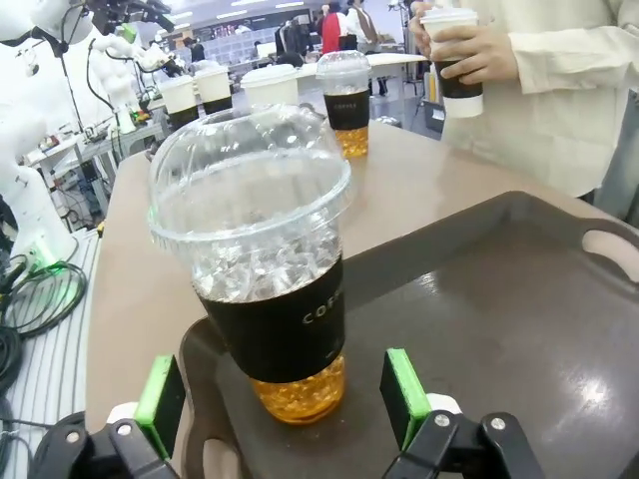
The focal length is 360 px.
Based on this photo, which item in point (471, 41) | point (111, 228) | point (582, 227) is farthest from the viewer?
point (111, 228)

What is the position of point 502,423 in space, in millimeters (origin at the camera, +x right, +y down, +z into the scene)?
(49, 46, 80)

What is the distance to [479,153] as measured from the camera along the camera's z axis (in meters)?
0.64

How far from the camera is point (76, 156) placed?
85.03 inches

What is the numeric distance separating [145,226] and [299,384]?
0.43 m

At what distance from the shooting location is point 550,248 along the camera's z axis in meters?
0.31

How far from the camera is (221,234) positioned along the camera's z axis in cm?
11.8

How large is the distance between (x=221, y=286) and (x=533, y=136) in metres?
0.60

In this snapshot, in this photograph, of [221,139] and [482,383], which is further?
[482,383]

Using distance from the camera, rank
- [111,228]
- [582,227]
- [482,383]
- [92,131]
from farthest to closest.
[92,131], [111,228], [582,227], [482,383]

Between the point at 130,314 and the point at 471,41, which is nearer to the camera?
the point at 130,314

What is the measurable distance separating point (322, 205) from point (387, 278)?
0.20 metres

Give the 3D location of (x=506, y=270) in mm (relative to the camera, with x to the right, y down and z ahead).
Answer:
(171, 20, 301)

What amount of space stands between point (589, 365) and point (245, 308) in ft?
0.79

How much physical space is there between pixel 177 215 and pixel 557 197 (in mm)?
459

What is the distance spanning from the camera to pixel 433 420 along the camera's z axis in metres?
0.08

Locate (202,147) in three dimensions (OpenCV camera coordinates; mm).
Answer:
(-42, -36, 120)

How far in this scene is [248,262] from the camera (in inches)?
5.15

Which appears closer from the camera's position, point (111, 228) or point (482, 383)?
point (482, 383)

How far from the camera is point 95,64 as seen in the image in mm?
1808

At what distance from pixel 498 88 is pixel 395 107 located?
4176 millimetres

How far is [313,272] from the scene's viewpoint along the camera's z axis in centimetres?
14.2

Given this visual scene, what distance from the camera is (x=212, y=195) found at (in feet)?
0.39
